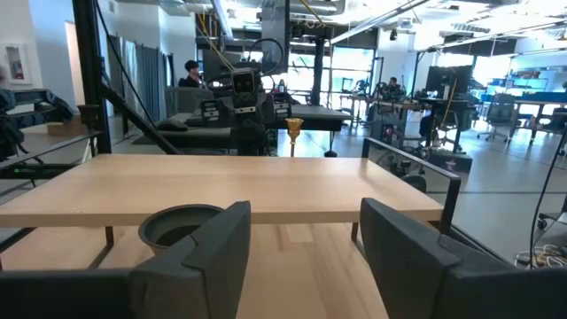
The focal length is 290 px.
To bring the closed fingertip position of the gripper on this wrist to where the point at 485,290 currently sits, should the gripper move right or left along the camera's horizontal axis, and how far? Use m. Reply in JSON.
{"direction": "right", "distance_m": 0.027}

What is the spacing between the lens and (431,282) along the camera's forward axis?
66 mm

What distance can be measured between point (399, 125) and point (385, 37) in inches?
55.93

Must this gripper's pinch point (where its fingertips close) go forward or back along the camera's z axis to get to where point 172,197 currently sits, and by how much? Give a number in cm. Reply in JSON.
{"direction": "forward", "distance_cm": 16.6}

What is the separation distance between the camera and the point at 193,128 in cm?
112.4

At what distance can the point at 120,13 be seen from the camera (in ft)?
15.098

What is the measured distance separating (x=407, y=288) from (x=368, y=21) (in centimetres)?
481.8

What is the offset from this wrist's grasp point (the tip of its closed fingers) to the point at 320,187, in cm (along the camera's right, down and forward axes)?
(3.3, 1.1, 21.6)

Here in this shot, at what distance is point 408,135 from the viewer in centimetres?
485.9

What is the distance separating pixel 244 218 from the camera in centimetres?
8.8

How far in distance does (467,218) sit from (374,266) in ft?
10.237

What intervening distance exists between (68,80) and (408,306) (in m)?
6.519

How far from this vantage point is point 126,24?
4.649m

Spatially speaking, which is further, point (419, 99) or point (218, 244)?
point (419, 99)

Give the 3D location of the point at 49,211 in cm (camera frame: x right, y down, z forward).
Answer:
(-18.8, 4.1, 23.1)

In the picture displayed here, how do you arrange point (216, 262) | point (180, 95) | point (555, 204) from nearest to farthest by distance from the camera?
1. point (216, 262)
2. point (180, 95)
3. point (555, 204)

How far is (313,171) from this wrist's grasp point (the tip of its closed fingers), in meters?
0.278

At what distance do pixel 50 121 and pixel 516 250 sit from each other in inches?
115.35

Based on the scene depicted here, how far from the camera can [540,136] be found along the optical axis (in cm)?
479.4

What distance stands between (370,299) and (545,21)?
5796mm

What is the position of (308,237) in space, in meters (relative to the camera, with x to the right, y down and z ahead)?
(0.048, 0.133, 0.499)

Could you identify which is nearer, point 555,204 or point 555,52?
point 555,204

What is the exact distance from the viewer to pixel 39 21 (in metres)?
4.560

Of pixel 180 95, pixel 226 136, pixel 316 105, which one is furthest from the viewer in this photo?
pixel 180 95

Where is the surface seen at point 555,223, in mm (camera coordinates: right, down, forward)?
(2378, 542, 2475)

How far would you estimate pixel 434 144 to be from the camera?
4.600 meters

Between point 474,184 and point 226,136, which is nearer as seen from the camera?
point 226,136
